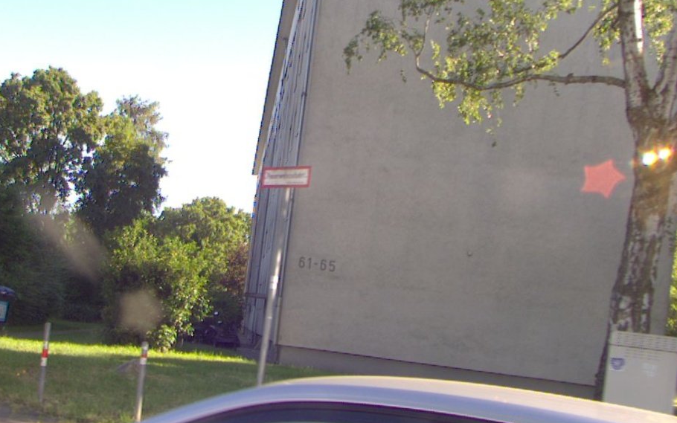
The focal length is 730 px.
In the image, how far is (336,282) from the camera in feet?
67.7

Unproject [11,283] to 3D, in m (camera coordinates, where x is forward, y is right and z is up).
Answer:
(23.31, -10.94, -2.23)

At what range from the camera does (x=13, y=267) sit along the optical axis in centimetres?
2506

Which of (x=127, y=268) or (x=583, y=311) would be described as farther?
(x=583, y=311)

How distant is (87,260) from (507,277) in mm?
27565

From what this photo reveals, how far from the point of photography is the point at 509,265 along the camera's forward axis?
21420 millimetres

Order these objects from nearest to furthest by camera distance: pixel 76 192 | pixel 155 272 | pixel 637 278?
pixel 637 278
pixel 155 272
pixel 76 192

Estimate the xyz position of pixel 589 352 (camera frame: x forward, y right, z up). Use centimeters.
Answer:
(2147, 691, -383)

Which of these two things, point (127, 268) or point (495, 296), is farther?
point (495, 296)

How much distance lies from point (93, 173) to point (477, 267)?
2948cm

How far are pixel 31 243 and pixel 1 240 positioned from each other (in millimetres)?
3232

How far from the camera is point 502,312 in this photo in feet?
69.7

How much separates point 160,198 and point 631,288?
5433 cm

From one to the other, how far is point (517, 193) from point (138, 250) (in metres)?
10.6

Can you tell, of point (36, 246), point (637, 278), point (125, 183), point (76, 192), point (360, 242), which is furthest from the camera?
point (125, 183)

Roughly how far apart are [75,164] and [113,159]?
6.01m

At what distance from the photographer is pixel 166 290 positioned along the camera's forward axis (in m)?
18.6

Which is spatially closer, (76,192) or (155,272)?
(155,272)

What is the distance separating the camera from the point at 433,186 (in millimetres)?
21395

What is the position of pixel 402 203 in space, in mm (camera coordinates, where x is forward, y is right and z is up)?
(21191, 1708, 163)

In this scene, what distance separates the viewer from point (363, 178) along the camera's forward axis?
2112cm

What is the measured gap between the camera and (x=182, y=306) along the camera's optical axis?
61.7 feet

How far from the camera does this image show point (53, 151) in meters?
43.6
